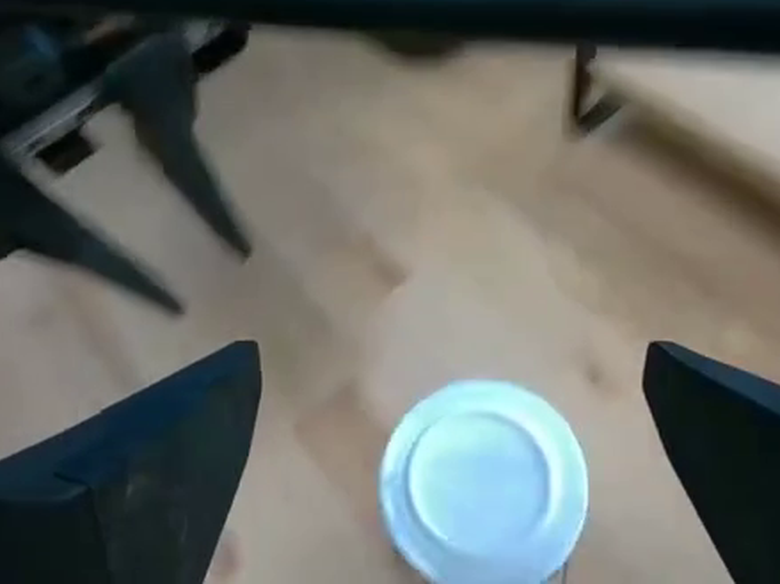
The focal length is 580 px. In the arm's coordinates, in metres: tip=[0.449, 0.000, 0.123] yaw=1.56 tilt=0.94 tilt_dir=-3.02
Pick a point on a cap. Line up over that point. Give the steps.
Cap: at (484, 480)
Where the gripper would land: (466, 411)
Error right in the picture ≈ 0.003 m
Error up in the picture ≈ -0.015 m
Picture right, in the arm's axes = (cos(yaw), sin(yaw)) = (cos(1.56), sin(1.56)) = (0.011, 1.000)
Picture up, in the arm's axes = (-sin(yaw), cos(yaw)) = (-1.000, 0.011)
Move = error right × picture right + error up × picture up = 0.003 × (0.011, 1.000) + (-0.015) × (-1.000, 0.011) = (0.015, 0.003) m
New position = tip + move = (0.449, 0.000) + (0.015, 0.003) = (0.464, 0.003) m
Distance to move = √(0.015² + 0.003²) = 0.015 m
Lined up before moving (within 0.02 m)? 0.015 < 0.02, so yes
